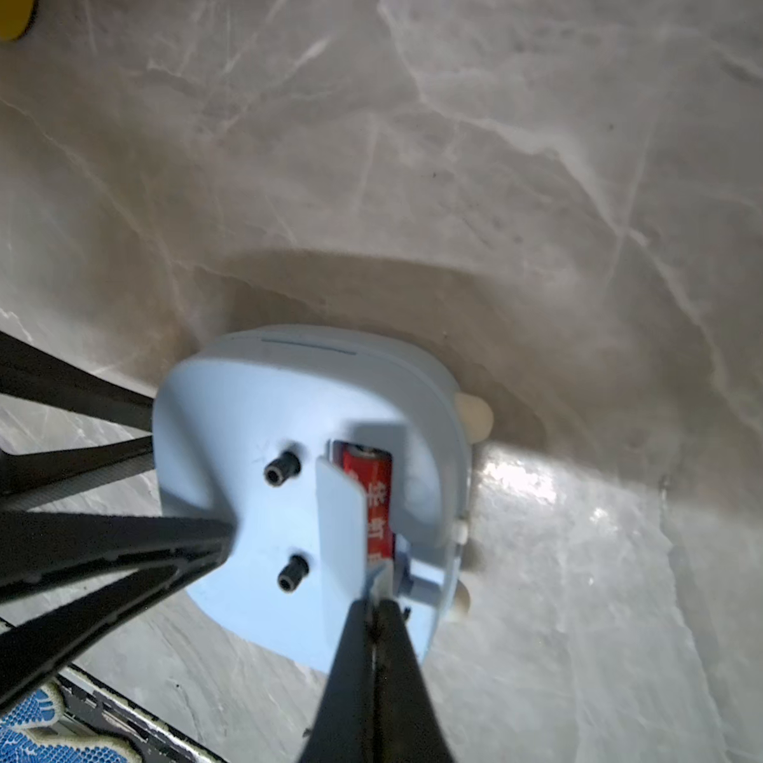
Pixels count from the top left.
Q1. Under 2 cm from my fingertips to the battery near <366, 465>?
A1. no

